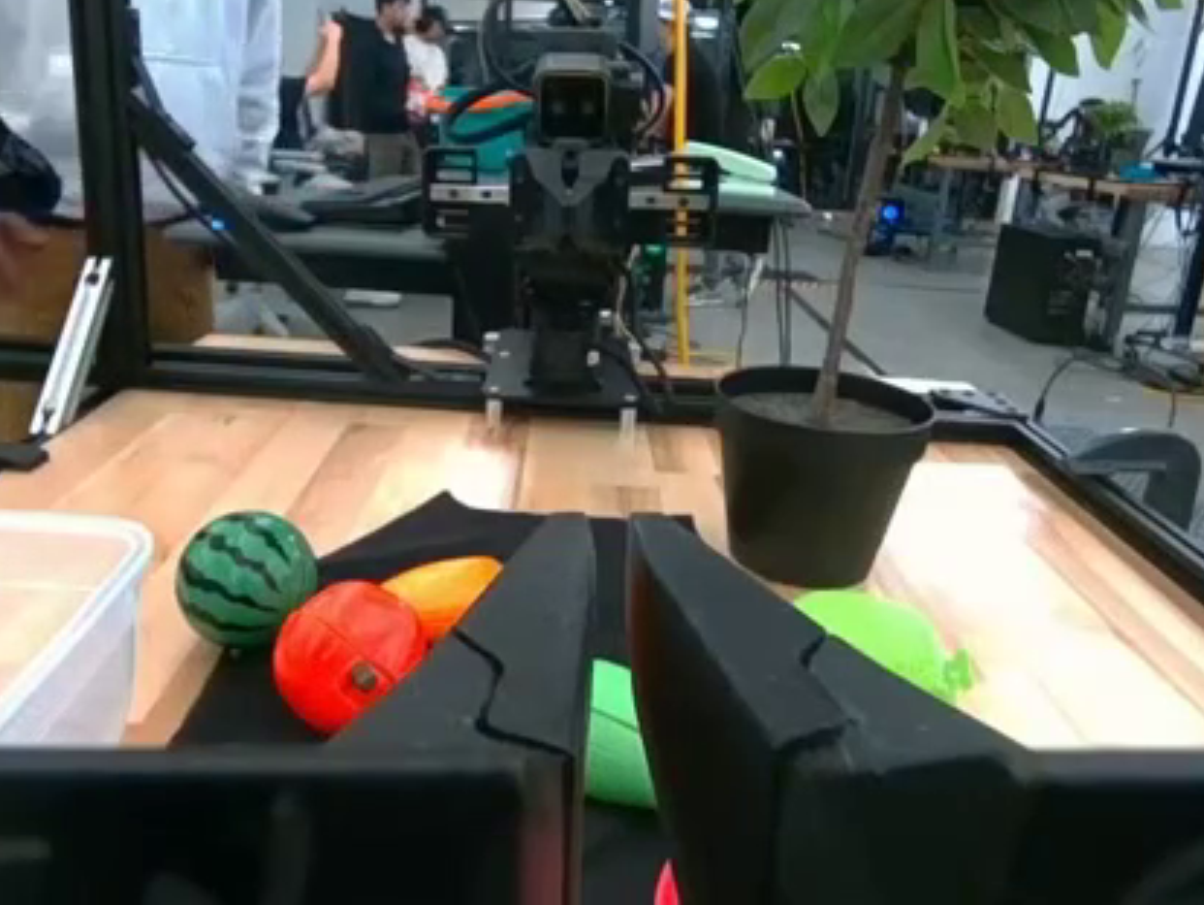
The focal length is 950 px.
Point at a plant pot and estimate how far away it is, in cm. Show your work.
Pixel: (812, 478)
Edge pixels: (726, 467), (899, 490)
Apparent size = √((899 - 726)² + (490 - 467)²) = 175 px
True size ≈ 9.0 cm
Depth = focal length × true size / apparent size = 950 × 9.0 / 175 = 48.9 cm
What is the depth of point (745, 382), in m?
0.577
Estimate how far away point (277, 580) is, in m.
0.406
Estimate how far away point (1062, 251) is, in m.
4.712
